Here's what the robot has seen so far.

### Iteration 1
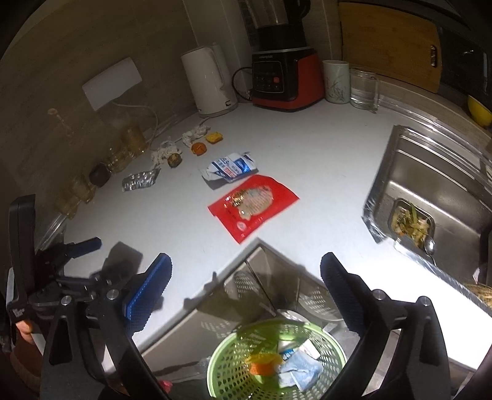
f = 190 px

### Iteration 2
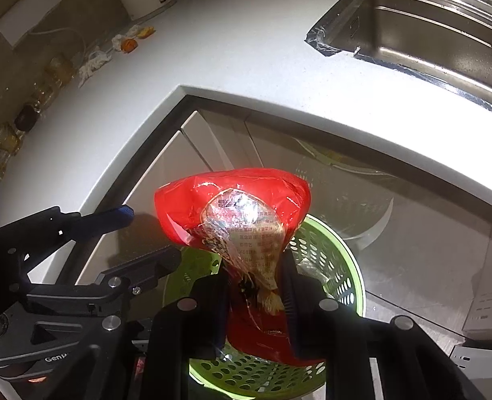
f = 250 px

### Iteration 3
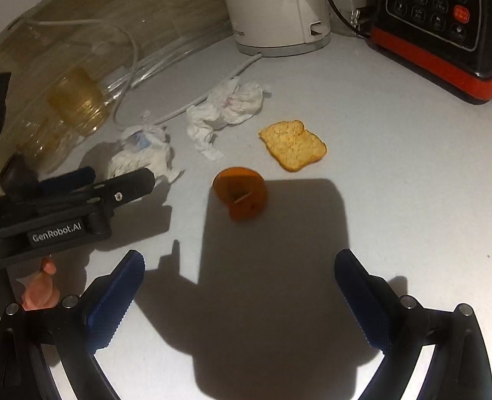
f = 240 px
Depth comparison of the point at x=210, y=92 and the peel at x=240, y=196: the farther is the point at x=210, y=92.
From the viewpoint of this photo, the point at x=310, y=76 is 23.4 cm away.
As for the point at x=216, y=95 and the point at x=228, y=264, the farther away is the point at x=216, y=95.
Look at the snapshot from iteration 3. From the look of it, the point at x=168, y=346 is 12.6 cm from the camera.
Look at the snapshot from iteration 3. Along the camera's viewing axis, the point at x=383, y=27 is 20.1 cm out.
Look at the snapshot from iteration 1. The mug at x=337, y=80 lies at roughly 42.8 cm from the camera.
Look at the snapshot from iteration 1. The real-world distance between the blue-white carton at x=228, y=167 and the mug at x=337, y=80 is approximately 43.1 cm.
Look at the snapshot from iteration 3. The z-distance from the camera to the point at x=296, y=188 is 16.6 cm.
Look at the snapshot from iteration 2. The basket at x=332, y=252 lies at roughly 30.1 cm from the camera.
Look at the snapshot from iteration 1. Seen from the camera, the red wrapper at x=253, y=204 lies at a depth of 29.3 cm.
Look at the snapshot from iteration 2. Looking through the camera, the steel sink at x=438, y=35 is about 33.1 cm away.
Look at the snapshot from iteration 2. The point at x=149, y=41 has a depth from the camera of 40.3 cm.
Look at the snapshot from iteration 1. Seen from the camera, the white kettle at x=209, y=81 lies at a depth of 50.6 cm.
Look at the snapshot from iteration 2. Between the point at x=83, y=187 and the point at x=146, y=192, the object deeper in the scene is the point at x=146, y=192.
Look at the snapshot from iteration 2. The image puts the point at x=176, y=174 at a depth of 34.3 cm.
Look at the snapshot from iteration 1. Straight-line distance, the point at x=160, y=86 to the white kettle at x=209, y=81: 20.6 cm.
